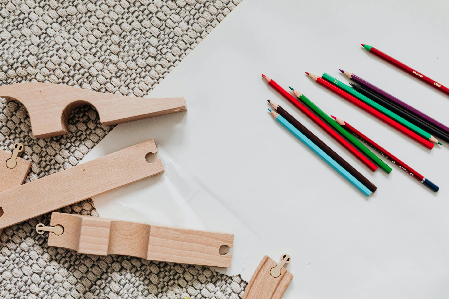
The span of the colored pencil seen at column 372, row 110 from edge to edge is 7 millimeters.
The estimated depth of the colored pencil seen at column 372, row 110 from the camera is 499 millimeters.
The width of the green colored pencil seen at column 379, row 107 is 8 millimeters.
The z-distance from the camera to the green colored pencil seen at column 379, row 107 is 499 millimeters.
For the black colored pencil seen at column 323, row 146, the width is 8 millimeters.
